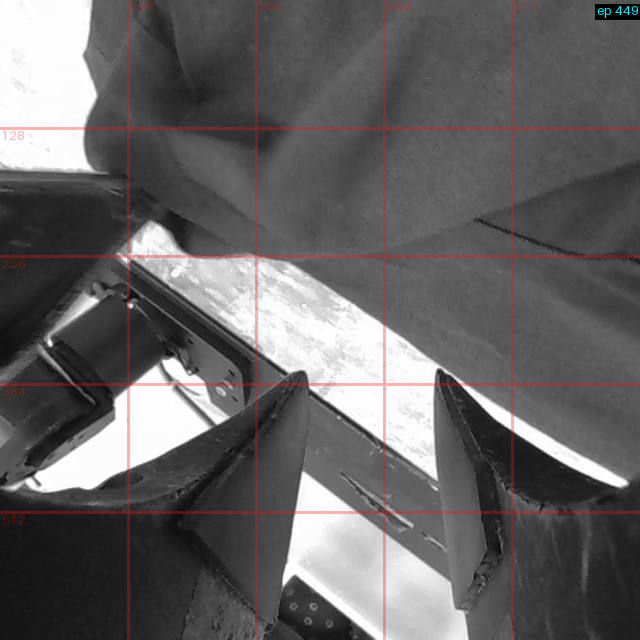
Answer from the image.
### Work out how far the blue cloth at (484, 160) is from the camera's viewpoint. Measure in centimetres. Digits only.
13.0

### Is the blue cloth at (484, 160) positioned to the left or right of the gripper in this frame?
right

